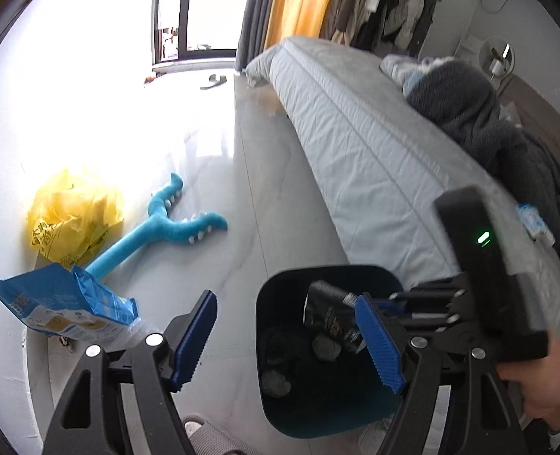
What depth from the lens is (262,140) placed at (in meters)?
0.945

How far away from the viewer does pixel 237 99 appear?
3.834ft

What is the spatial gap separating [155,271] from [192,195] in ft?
0.907

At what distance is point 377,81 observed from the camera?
0.424 meters

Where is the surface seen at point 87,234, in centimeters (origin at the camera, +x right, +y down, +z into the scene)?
(-53.2, 1.4, 47.0)

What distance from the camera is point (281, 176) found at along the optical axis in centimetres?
82.2

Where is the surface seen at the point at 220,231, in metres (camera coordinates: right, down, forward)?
(-0.171, 0.010, 0.648)

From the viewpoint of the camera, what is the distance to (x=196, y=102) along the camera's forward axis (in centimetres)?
110.2

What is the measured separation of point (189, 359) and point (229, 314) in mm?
476

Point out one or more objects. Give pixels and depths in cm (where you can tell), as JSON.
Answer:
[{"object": "black wrapper", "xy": [330, 310], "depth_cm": 20.9}, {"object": "blue snack bag", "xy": [63, 309]}, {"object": "dark teal trash bin", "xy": [377, 409]}, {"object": "blue plush toy", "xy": [164, 226], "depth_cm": 57.2}, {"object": "crumpled yellow plastic bag", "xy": [70, 215]}, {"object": "grey bed", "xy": [380, 163], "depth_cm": 34.2}]

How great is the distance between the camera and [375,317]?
9.2 cm

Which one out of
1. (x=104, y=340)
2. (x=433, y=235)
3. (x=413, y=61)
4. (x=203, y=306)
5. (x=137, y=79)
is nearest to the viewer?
(x=203, y=306)

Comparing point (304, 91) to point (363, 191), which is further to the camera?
point (304, 91)

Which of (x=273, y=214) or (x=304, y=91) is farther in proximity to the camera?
(x=273, y=214)

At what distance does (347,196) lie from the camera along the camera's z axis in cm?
41.8

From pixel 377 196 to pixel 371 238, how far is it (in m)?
0.071

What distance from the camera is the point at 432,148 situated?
10.83 inches

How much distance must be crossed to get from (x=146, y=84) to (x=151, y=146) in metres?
0.975
